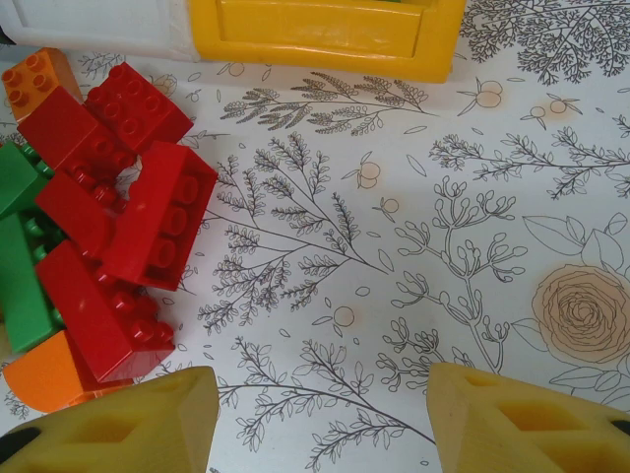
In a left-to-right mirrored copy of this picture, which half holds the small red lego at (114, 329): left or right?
right
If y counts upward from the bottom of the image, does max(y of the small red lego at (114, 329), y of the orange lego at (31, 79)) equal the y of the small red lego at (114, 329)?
no
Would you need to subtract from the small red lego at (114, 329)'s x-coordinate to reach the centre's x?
no
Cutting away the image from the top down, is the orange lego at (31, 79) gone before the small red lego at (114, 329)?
yes
